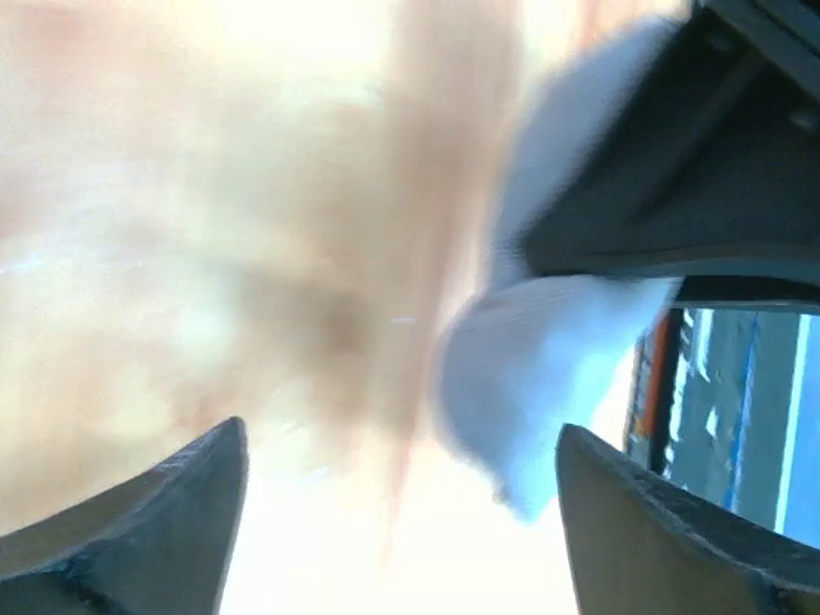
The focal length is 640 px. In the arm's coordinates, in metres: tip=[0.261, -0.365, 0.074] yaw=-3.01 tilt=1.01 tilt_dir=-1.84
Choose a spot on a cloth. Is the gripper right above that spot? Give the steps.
Cloth: at (541, 334)
Going straight down, the gripper lands at: (295, 415)
Offset right in the image ≈ 0.032 m
Offset up in the image ≈ 0.024 m
Image right, in the arm's axes = (cos(yaw), sin(yaw)) = (cos(-3.01), sin(-3.01)) = (-0.991, -0.131)
Image up, in the arm's axes = (-sin(yaw), cos(yaw)) = (0.131, -0.991)
Move = offset right × image right + offset up × image up = 0.032 × (-0.991, -0.131) + 0.024 × (0.131, -0.991) = (-0.029, -0.028) m
Goal = tip + move = (0.261, -0.365) + (-0.029, -0.028) = (0.232, -0.393) m
Length of the move = √((-0.029)² + (-0.028)²) = 0.040 m
Lined up (within 0.02 m)? 0.040 ≥ 0.02, so no
